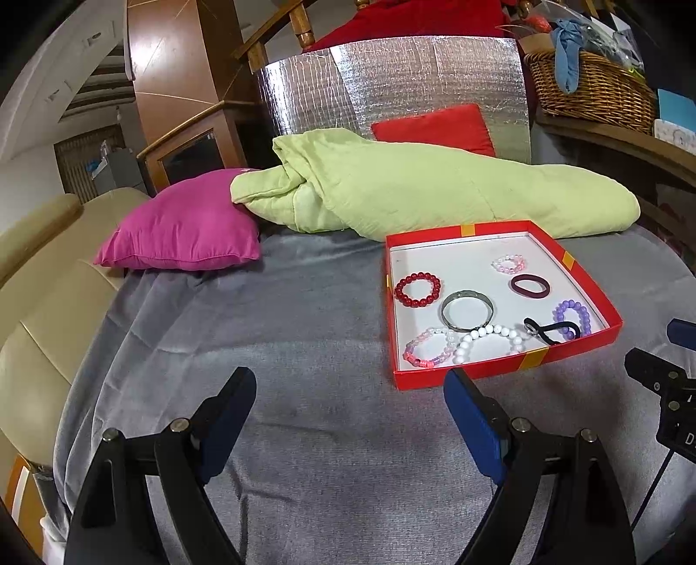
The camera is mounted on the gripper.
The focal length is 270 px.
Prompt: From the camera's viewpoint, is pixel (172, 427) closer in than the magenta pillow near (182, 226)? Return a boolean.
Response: True

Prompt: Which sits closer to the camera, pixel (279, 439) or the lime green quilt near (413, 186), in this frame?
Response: It looks like pixel (279, 439) is nearer.

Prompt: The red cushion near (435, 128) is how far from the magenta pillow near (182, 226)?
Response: My estimate is 32.9 inches.

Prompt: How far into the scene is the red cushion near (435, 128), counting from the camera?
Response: That's 29.8 inches.

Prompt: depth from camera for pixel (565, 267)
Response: It's roughly 11.3 inches from the lens.

